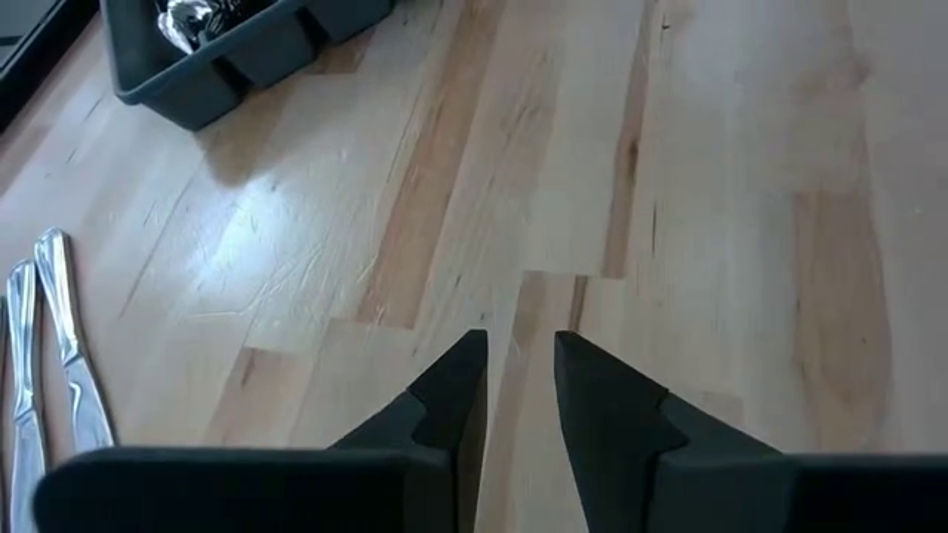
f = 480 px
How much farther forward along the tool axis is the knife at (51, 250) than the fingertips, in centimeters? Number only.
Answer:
18.7
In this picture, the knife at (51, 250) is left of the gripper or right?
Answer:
left
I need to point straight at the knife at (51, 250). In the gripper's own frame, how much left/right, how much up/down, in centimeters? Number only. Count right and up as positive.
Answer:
-27.9, -3.5
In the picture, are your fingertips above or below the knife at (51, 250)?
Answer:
below
